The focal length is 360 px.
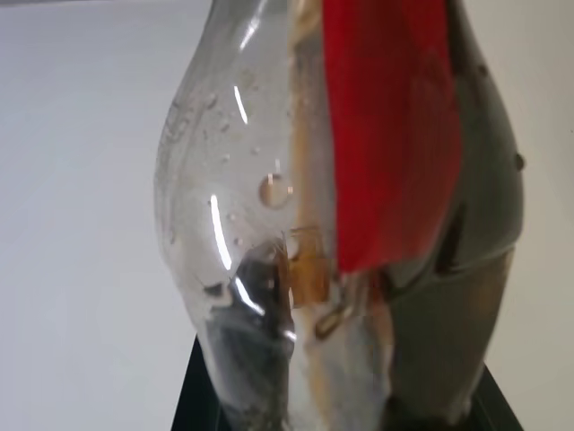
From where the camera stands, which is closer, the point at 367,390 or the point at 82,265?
the point at 367,390

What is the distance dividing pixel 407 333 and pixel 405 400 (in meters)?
0.01

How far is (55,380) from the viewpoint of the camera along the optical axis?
30.5cm

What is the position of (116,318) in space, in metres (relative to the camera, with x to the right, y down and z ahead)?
(-0.148, 0.087, 0.307)

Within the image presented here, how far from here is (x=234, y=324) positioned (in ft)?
0.23

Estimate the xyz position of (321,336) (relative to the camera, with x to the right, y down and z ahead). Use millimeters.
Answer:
(7, 23, 68)

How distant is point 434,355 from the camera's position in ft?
0.24

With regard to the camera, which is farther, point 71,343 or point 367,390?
point 71,343

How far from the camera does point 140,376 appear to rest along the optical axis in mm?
305

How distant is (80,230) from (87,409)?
15.6 cm

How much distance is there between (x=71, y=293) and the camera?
30.7 centimetres

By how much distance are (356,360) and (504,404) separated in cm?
3.1

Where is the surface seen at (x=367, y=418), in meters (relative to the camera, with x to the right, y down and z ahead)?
(0.014, 0.035, 0.061)

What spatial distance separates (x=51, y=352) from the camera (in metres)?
0.31

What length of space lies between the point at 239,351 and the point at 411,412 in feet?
0.10

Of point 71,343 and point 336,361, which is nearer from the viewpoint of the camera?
point 336,361

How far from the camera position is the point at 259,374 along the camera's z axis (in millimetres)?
64

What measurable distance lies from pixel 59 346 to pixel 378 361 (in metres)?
0.33

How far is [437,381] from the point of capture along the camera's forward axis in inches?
2.60

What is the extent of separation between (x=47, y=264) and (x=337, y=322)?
323mm

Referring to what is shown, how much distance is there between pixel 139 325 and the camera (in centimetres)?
30.6
